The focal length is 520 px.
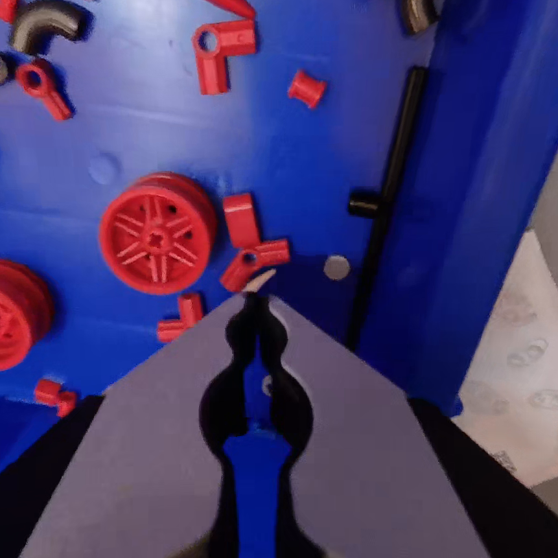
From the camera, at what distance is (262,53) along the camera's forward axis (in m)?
0.149

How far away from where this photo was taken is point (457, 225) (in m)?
0.117

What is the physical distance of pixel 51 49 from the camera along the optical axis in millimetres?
149

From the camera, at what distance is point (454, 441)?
85 millimetres

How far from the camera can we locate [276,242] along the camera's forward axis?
0.532 feet

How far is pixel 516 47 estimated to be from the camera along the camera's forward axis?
10.4 centimetres

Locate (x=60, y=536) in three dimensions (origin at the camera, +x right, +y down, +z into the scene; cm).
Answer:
(-3.0, 3.6, 6.5)

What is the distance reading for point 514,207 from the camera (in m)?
0.113

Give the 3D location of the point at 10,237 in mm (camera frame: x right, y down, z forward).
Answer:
(-87, -11, 168)

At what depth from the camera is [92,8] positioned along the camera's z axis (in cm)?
14.5

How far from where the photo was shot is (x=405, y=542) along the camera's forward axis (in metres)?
0.066
